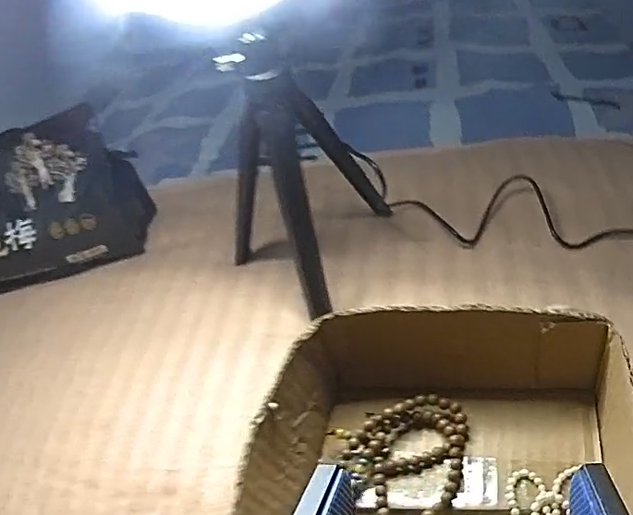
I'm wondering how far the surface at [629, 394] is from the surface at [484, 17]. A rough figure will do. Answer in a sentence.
Measured in 3D, the distance from the surface at [484, 17] to the surface at [629, 394] is 33 in.
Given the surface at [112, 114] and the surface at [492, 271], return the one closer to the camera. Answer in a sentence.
Looking at the surface at [112, 114] and the surface at [492, 271], the camera sits closer to the surface at [492, 271].
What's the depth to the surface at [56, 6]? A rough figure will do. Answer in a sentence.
Measured from the camera, the surface at [56, 6] is 40 in away.
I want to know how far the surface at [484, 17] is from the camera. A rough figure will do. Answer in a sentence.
Measured from the camera, the surface at [484, 17] is 35 in away.
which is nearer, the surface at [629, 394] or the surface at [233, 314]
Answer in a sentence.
Of the surface at [629, 394] and the surface at [233, 314], nearest the camera position is the surface at [629, 394].
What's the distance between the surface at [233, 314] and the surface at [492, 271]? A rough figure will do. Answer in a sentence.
The surface at [492, 271] lies at a distance from the surface at [233, 314] of about 8 in.
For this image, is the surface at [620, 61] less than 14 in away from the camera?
no
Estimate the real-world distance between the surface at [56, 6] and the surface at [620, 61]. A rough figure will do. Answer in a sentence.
Taking depth into account, the surface at [56, 6] and the surface at [620, 61] are 41 in apart.
